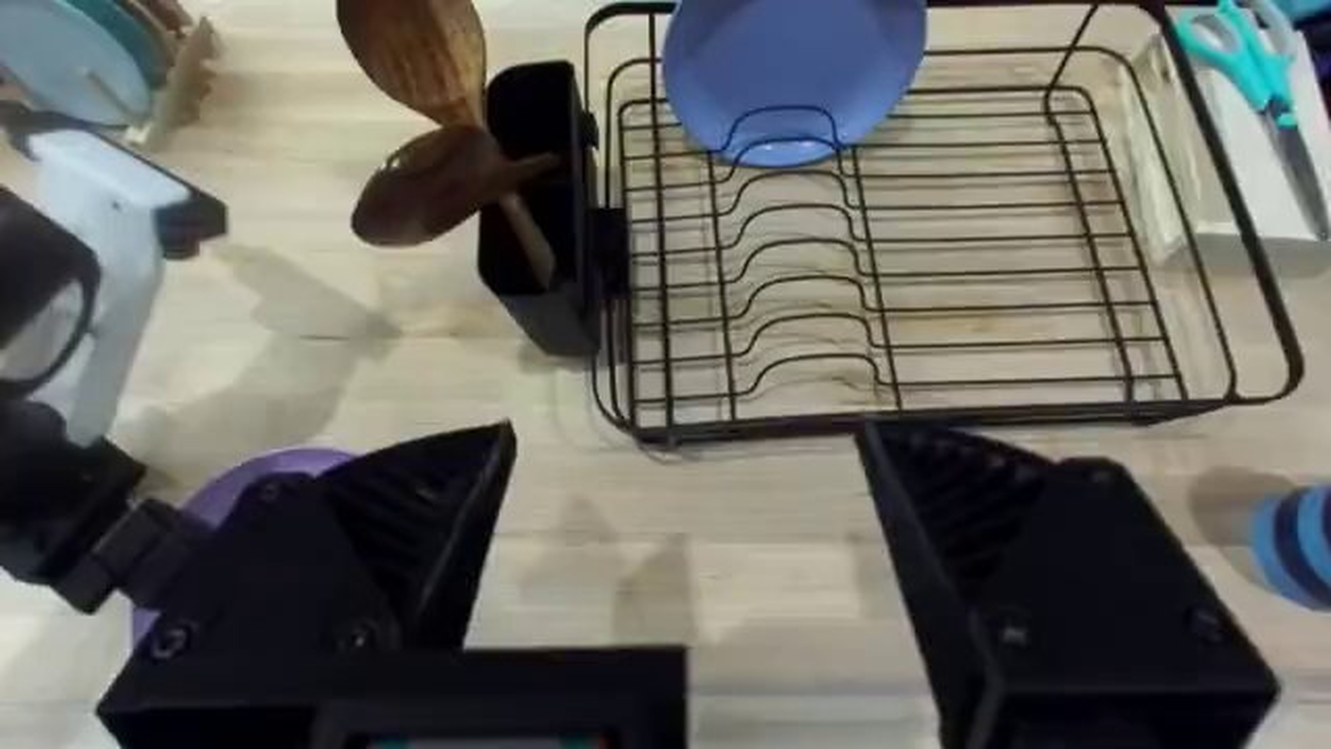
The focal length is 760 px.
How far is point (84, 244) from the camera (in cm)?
31.5
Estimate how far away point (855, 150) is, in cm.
57.9
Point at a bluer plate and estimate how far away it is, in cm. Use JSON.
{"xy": [791, 75], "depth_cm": 53.1}
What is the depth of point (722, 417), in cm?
49.9
